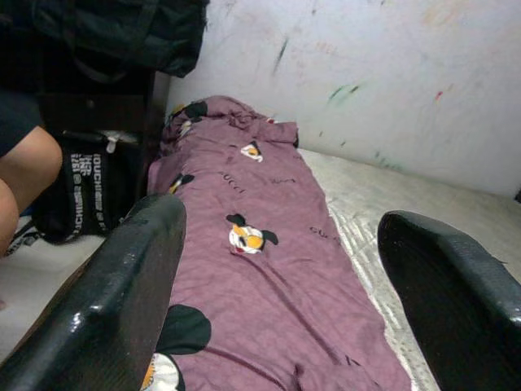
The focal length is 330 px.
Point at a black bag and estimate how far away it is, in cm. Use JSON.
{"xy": [89, 197], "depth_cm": 105.5}
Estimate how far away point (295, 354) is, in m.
0.512
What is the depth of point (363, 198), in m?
1.176
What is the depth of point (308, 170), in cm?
115.3
